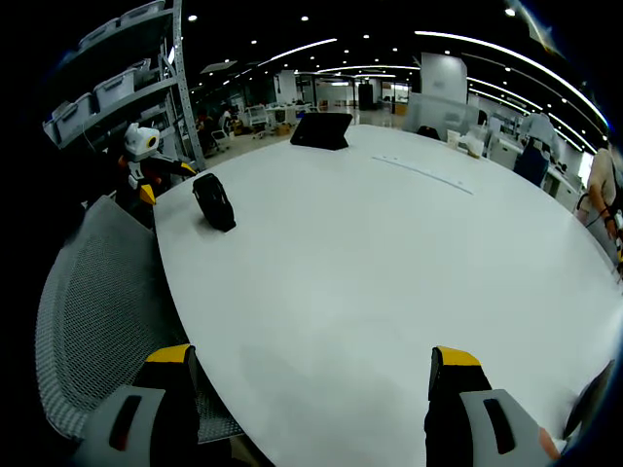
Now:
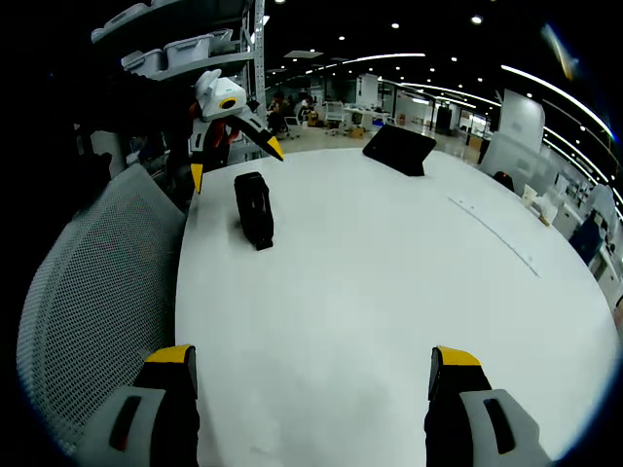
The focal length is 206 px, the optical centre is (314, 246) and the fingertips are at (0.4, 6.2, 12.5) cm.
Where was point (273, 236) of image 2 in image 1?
[235, 219]
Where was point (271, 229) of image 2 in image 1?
[231, 213]
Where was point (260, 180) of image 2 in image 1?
[214, 178]
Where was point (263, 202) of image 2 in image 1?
[221, 193]
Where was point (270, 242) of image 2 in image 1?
[233, 223]
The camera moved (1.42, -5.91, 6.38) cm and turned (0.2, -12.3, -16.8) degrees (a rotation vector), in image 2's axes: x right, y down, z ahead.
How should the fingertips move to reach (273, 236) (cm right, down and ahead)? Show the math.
Same point in image 1: (235, 219)
Lens distortion: too large to triangulate
Estimated depth ≈ 30.1 cm
Right of the camera = (x − centre x) × depth / focal length = (273 − 314) × 30.1 / 206 = -6.0 cm
Down from the camera = (y − centre y) × depth / focal length = (236 − 246) × 30.1 / 206 = -1.5 cm
Offset = (right, down, depth) − fingertips = (-6.0, -1.5, 30.1) − (0.4, 6.2, 12.5) = (-6.4, -7.7, 17.6) cm
If I closed now, would that point be between the fingertips? no
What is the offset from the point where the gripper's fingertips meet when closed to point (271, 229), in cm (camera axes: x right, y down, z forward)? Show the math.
Same point in image 1: (231, 213)
Lens distortion: too large to triangulate
Estimated depth ≈ 28.3 cm
Right of the camera = (x − centre x) × depth / focal length = (271 − 314) × 28.3 / 206 = -5.9 cm
Down from the camera = (y − centre y) × depth / focal length = (229 − 246) × 28.3 / 206 = -2.3 cm
Offset = (right, down, depth) − fingertips = (-5.9, -2.3, 28.3) − (0.4, 6.2, 12.5) = (-6.3, -8.5, 15.8) cm
If I closed now, would that point be between the fingertips? no
